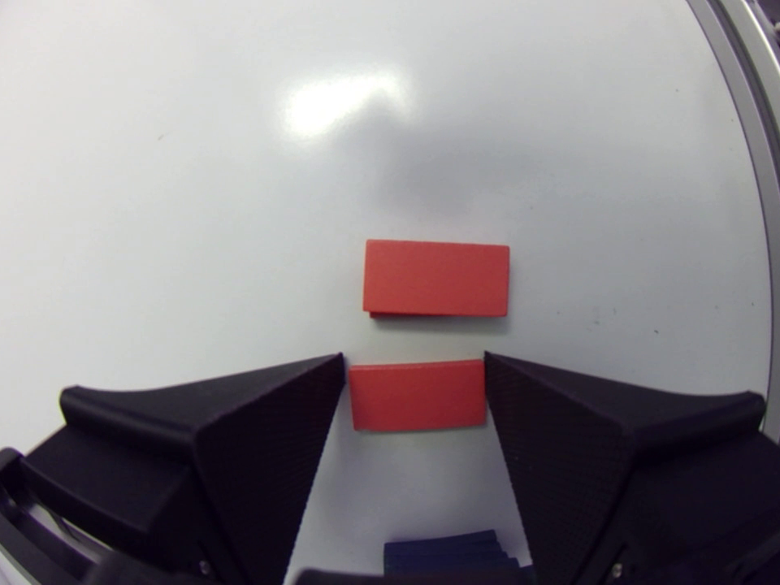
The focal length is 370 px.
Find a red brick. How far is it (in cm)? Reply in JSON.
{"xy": [417, 395], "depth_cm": 11.4}
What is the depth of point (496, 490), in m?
0.111
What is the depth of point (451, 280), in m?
0.105
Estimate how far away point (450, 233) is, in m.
0.116
